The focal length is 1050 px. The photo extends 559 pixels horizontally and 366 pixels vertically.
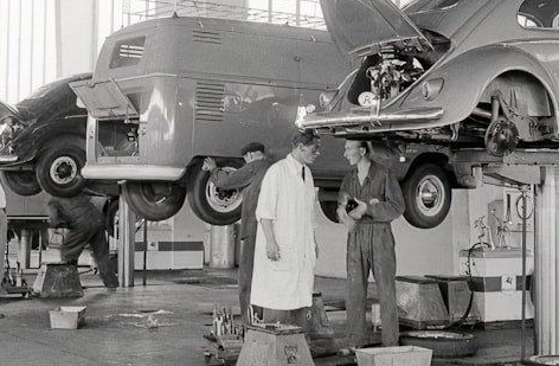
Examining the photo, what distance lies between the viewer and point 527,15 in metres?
8.93

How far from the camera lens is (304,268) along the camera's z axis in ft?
27.7

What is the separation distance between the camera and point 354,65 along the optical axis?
9410mm

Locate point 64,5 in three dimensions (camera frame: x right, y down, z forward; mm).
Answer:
(-5624, -4644, 27220)

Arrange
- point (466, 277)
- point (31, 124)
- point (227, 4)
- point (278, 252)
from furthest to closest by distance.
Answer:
point (227, 4) > point (31, 124) > point (466, 277) > point (278, 252)

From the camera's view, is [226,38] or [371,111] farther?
[226,38]

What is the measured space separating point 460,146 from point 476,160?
1.31 ft

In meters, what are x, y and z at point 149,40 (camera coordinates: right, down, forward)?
(-1.45, -1.59, 11.67)

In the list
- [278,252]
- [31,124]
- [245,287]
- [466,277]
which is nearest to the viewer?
[278,252]

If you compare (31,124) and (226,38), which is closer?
(226,38)

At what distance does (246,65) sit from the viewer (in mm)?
11876

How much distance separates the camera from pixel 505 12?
336 inches

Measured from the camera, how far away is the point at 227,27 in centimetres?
1186

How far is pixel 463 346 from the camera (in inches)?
379

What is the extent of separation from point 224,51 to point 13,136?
3.83m

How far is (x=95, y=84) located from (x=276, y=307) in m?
5.07

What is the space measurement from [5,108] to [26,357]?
554cm

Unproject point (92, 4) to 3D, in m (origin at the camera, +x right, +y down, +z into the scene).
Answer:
(-4.94, -4.73, 27.53)

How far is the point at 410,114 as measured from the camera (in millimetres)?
8254

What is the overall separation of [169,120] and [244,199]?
6.13ft

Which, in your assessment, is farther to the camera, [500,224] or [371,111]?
[500,224]

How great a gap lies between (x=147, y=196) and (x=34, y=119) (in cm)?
265

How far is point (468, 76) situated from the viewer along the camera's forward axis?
8.04 m
